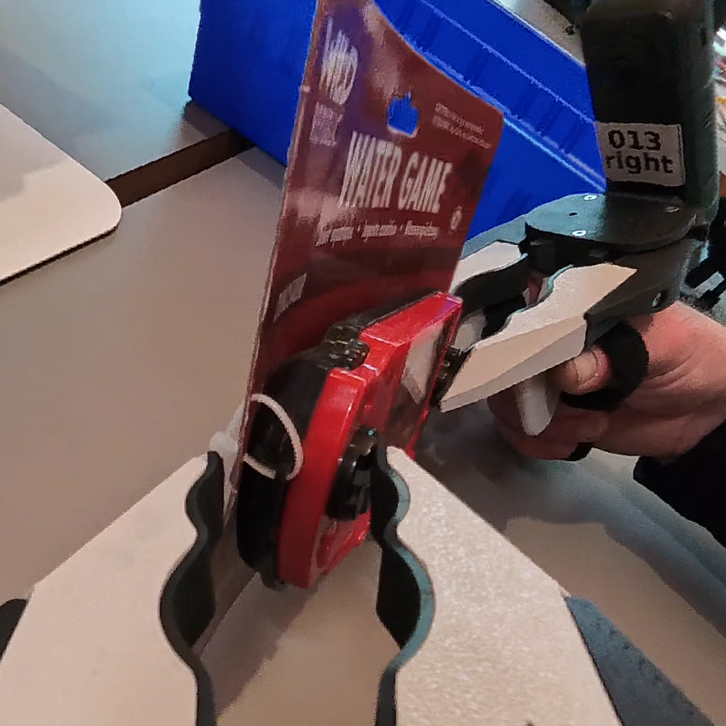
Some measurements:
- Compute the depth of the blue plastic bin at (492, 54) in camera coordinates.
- 62.0 centimetres.
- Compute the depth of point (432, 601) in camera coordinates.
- 8.8 centimetres.
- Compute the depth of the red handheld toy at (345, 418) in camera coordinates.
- 13.8 centimetres.
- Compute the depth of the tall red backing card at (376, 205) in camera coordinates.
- 16.0 centimetres.
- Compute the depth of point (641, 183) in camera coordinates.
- 35.6 centimetres.
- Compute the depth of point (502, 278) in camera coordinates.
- 32.8 centimetres.
